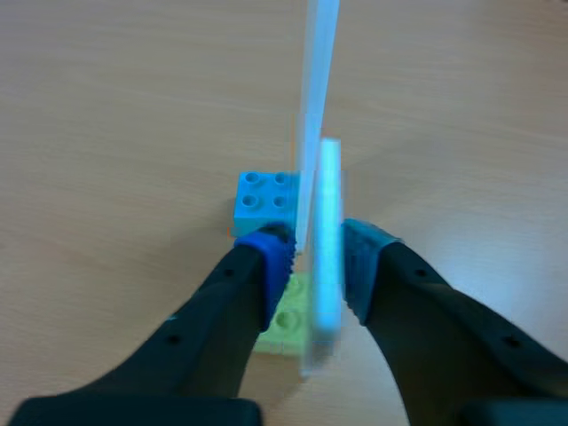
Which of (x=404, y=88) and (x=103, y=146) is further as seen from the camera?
(x=404, y=88)

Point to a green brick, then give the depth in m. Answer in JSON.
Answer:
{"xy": [287, 326], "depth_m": 0.156}

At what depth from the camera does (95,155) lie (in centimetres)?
22.5

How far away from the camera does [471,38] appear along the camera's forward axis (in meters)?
0.33

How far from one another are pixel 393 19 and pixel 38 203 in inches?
13.49

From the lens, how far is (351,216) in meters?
0.20

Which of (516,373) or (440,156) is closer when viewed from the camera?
(516,373)

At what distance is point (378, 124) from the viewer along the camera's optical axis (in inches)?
9.84

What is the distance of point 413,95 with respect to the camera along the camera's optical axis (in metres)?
0.27

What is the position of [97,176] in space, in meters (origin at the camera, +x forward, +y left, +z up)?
(0.216, 0.118, 0.027)

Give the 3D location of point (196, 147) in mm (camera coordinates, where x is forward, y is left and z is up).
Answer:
(231, 60, 48)

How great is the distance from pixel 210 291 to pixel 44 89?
10.29 inches

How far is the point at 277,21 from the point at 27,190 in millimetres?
257

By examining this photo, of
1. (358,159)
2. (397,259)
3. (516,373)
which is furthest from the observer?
(358,159)

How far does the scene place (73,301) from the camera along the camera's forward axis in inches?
6.70

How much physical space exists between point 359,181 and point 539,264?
0.11m

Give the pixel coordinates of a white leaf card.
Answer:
(327, 204)

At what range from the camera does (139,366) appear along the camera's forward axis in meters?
0.07

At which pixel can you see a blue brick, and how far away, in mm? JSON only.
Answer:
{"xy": [264, 201], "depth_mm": 165}

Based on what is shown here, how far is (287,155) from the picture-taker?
229 millimetres
